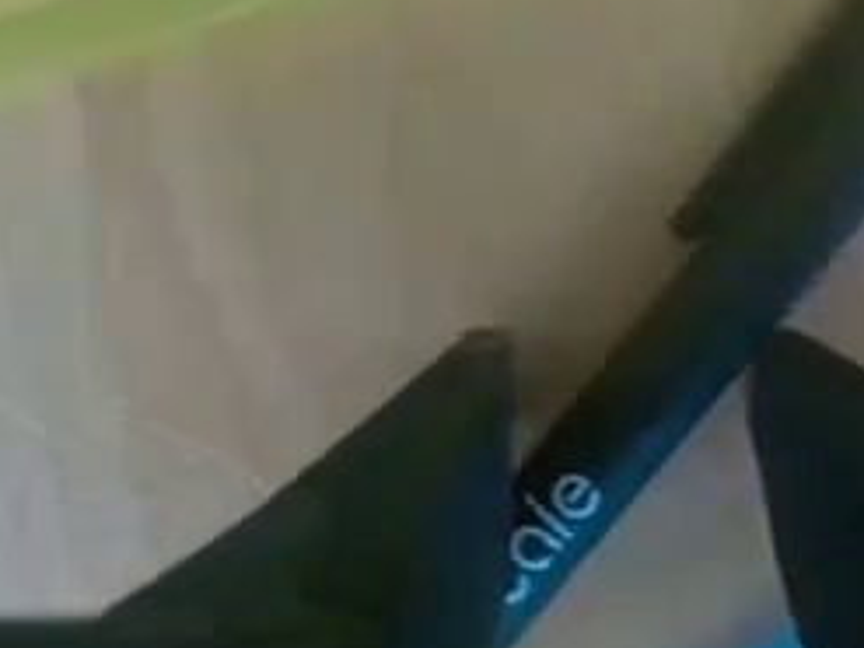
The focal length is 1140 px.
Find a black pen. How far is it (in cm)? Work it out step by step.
Pixel: (785, 197)
Opposite edges: (686, 205), (800, 297)
Span in the image = sqrt((800 - 686)^2 + (297 - 205)^2) = 146 px
True span: about 1.2 cm
Distance = focal length * true span / span in the image = 1140 * 1.2 / 146 = 9.4 cm
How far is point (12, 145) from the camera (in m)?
0.097
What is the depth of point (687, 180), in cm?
9.5
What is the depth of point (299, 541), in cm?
6.3
